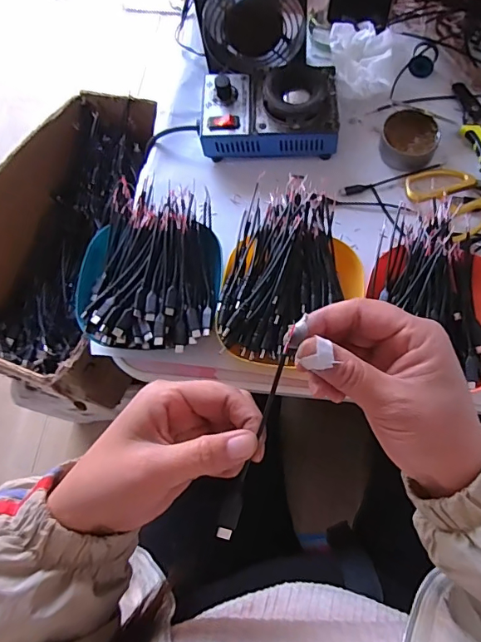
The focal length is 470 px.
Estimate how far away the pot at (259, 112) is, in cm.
52.3
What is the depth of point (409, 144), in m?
0.51
